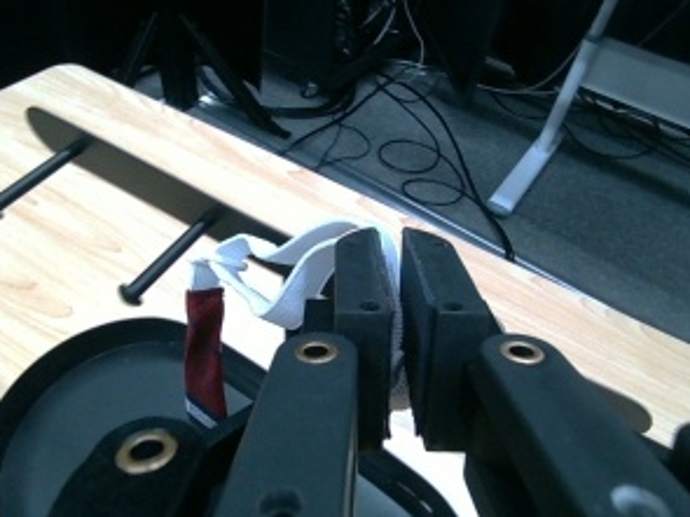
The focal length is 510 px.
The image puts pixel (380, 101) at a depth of 1.7 metres.
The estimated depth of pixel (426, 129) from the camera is 1.7 metres.
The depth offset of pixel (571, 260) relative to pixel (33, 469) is 1.0 metres.
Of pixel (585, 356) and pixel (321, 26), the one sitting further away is pixel (321, 26).
